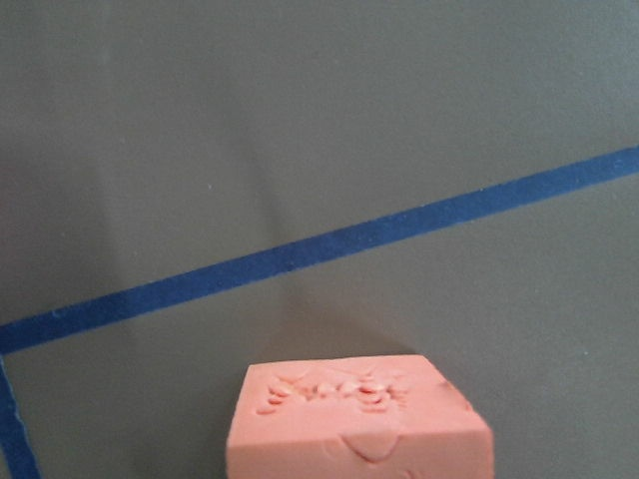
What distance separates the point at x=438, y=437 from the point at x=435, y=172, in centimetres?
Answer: Straight line: 9.1 centimetres.
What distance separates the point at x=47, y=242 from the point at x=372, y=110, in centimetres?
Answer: Straight line: 11.7 centimetres.
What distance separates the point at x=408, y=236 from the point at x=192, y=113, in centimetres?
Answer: Straight line: 8.5 centimetres.
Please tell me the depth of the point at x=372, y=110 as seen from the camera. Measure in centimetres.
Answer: The camera is 15.9 centimetres from the point at x=372, y=110.
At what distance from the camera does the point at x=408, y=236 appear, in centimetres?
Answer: Roughly 16.3 centimetres from the viewpoint.
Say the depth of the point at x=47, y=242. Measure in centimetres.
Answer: Its depth is about 15.2 centimetres.
